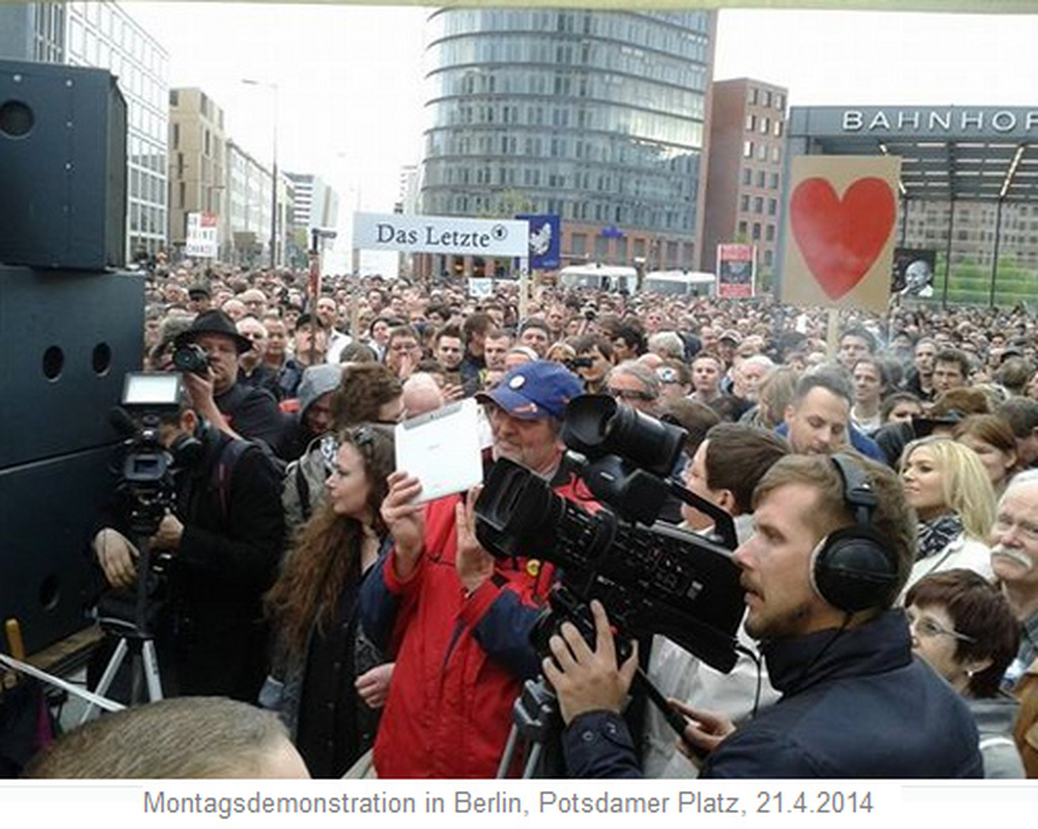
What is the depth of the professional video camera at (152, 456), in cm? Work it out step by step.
Opposite edges: (151, 373), (138, 538)
True size ≈ 37.8 cm
Apparent size = √((151 − 138)² + (538 − 373)²) = 166 px
Focal length ≈ 1050 px
Distance from the camera = focal length × true size ÷ apparent size = 1050 × 37.8 ÷ 166 = 239.1 cm
